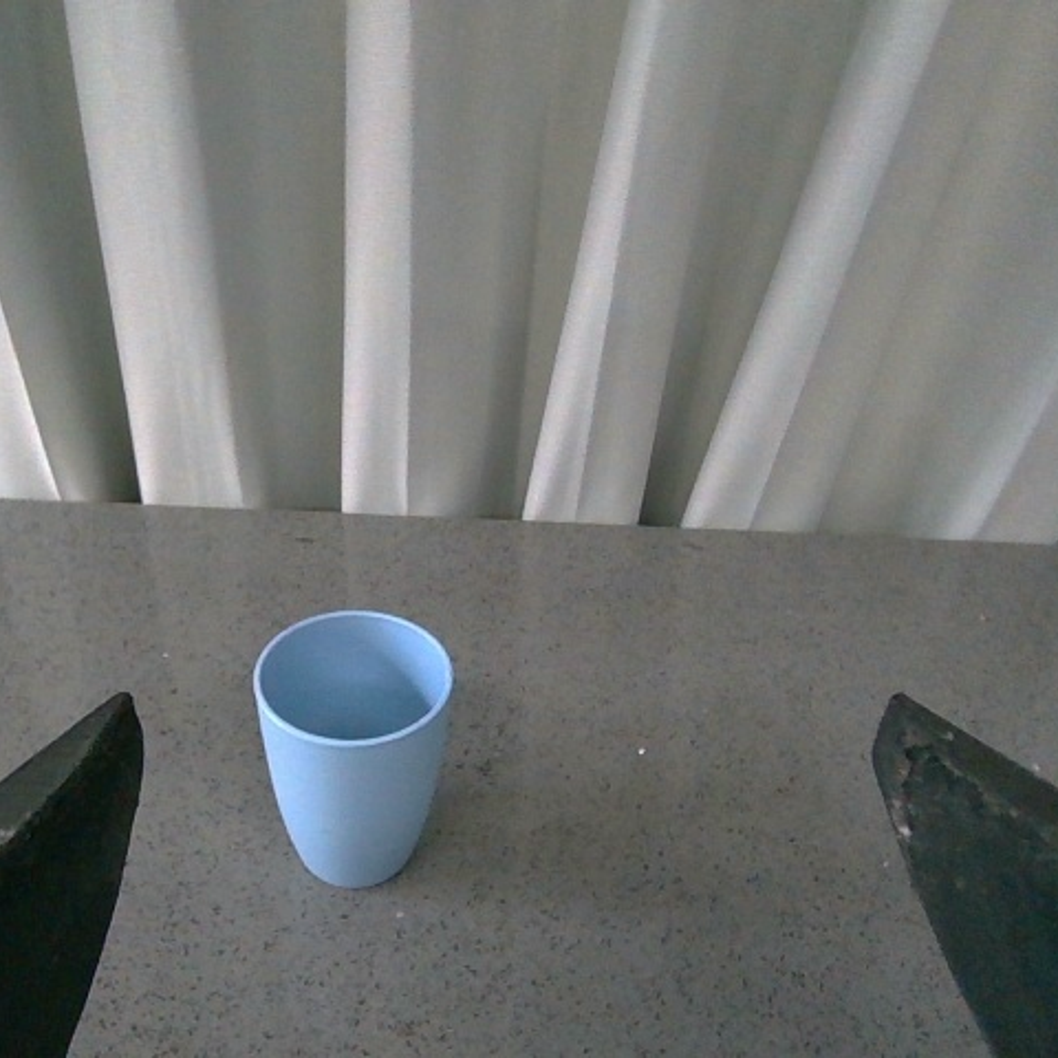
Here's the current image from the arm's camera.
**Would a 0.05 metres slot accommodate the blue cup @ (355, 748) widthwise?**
no

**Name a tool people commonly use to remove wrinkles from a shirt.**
A clothes iron

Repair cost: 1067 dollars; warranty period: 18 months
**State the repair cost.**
1067 dollars

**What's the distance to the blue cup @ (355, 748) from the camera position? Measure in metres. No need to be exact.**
Maybe 0.31 metres.

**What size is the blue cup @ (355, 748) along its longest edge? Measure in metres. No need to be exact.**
0.12 metres or so.

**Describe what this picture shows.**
An empty light blue cup stands on a speckled grey surface in front of a pale pleated curtain, with dark gripper fingers at the left and right edges.

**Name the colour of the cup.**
The cup is light blue.

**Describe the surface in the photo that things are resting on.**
It is a grey, speckled surface that looks like a stone countertop.

